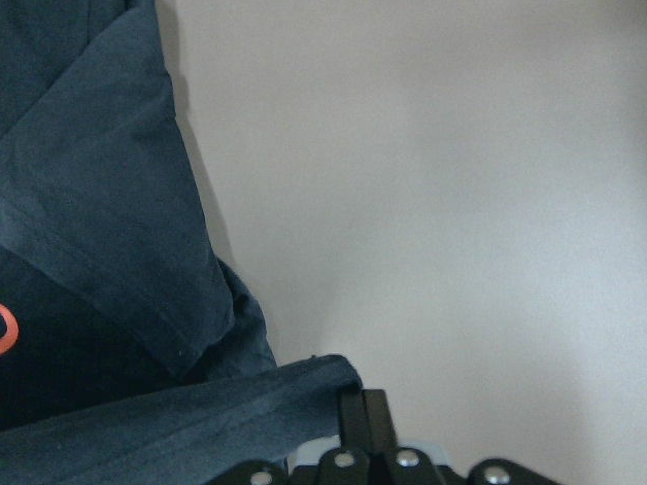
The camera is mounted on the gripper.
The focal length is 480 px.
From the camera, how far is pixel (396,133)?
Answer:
About 35.1 cm from the camera.
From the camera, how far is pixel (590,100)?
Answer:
About 36.5 cm from the camera.
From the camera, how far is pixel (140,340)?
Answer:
About 28.6 cm from the camera.
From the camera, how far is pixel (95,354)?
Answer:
About 28.2 cm from the camera.
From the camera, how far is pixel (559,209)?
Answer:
About 34.9 cm from the camera.
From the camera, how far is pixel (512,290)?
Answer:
About 33.7 cm from the camera.
